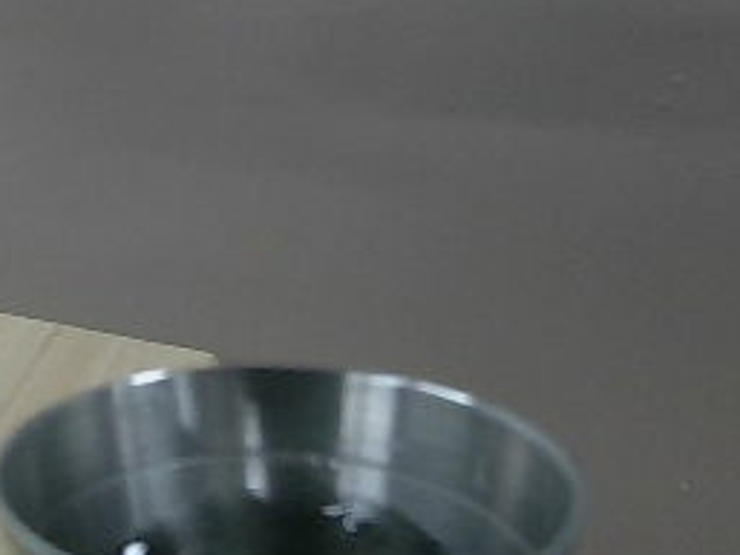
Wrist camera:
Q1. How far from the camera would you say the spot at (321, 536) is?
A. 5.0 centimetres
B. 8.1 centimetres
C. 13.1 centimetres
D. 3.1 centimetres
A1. C. 13.1 centimetres

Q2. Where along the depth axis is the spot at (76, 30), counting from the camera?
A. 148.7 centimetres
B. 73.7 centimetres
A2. B. 73.7 centimetres

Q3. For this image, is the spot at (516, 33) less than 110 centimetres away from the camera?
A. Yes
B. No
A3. A. Yes

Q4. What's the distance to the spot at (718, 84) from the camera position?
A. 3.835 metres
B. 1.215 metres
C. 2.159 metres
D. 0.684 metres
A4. D. 0.684 metres

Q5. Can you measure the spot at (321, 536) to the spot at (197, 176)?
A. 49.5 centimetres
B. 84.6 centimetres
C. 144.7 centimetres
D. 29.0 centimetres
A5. A. 49.5 centimetres

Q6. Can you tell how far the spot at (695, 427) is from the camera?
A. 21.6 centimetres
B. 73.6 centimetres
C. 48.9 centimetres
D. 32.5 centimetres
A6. C. 48.9 centimetres

